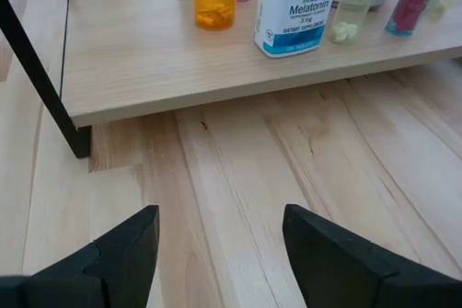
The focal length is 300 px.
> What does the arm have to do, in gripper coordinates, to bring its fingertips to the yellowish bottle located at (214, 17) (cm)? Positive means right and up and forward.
(0.3, 8.6, 20.5)
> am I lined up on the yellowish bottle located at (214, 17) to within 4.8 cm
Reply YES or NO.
NO
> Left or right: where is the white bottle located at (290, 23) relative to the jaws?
right
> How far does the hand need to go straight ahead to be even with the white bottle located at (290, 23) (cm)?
14.6
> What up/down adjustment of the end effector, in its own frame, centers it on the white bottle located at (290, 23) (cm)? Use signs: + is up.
7.7
